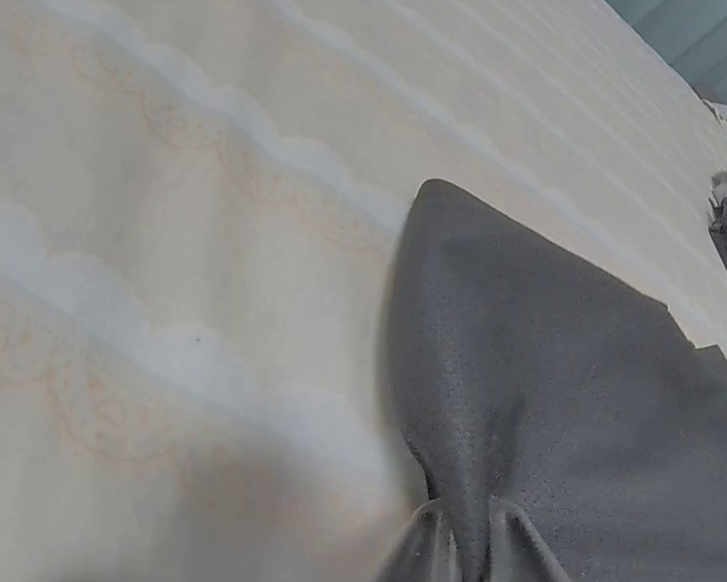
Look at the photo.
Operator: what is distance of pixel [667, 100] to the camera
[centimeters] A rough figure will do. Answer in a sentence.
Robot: Pixel [667, 100] appears at a camera distance of 58 cm.
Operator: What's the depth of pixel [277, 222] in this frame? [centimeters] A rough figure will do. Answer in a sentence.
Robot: The depth of pixel [277, 222] is 12 cm.
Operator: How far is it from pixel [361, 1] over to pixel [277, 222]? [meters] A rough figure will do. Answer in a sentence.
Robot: Measured in 3D, the distance from pixel [361, 1] to pixel [277, 222] is 0.16 m.
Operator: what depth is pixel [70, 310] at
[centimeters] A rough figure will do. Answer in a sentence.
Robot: The camera is separated from pixel [70, 310] by 9 cm.
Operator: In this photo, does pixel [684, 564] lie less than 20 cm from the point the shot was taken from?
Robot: yes
